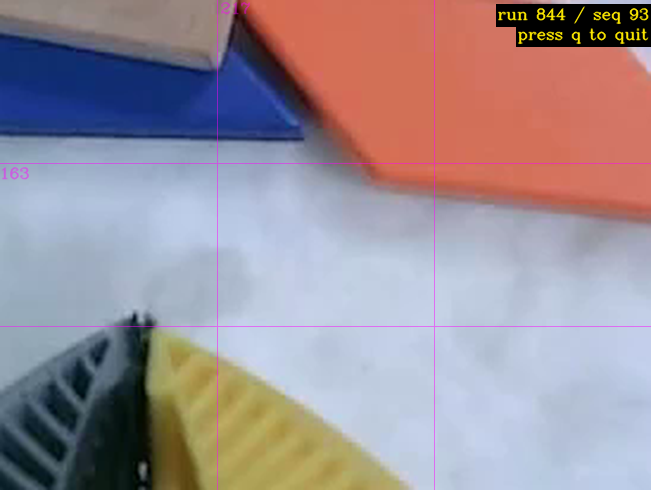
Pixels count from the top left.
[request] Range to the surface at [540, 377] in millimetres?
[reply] 139 millimetres
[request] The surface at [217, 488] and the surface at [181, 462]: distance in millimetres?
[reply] 11 millimetres
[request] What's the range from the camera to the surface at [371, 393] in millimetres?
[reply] 138 millimetres
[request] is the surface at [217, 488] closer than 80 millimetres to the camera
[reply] no
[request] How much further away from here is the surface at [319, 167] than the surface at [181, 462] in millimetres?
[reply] 30 millimetres
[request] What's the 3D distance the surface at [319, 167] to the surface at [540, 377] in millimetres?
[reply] 38 millimetres
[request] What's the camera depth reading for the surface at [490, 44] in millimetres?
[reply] 134 millimetres
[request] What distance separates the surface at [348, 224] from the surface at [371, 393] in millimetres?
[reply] 21 millimetres
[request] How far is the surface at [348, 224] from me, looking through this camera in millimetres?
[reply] 140 millimetres
